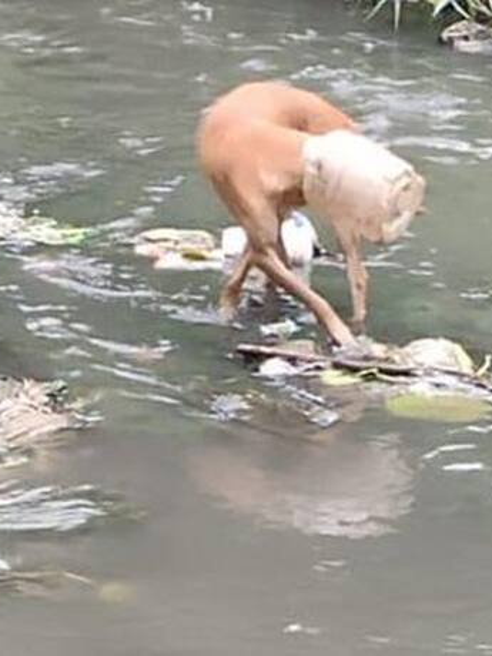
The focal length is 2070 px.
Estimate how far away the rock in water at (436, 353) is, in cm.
597.3
